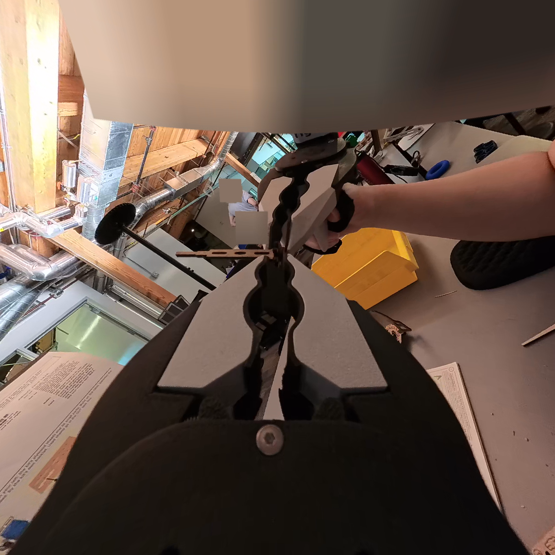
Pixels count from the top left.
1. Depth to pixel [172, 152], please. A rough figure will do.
496 centimetres
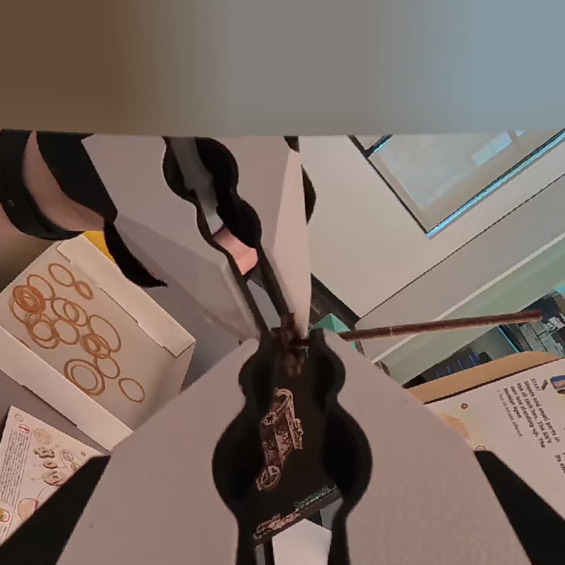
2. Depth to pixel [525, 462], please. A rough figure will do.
49 centimetres
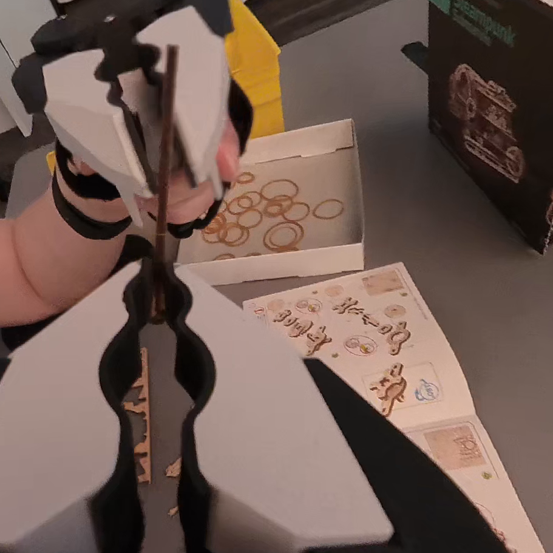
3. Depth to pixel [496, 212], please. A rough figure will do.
48 centimetres
